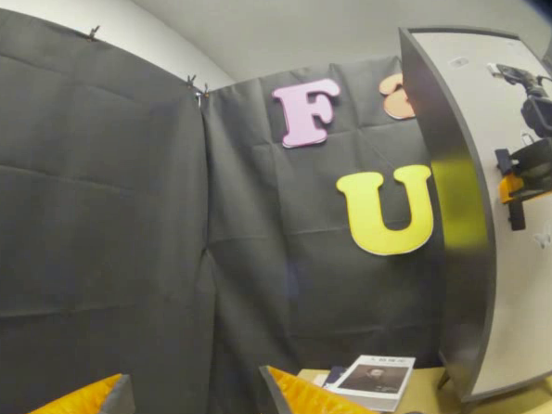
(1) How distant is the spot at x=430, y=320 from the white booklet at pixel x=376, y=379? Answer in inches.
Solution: Approximately 15.9 in
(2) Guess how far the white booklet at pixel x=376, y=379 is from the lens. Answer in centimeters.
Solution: Approximately 61.6 cm
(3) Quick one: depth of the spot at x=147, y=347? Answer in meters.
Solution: Approximately 0.758 m
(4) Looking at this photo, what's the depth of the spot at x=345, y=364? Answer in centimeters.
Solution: Approximately 96.4 cm
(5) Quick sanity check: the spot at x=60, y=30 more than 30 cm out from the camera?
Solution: Yes
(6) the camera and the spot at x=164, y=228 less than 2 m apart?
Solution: Yes
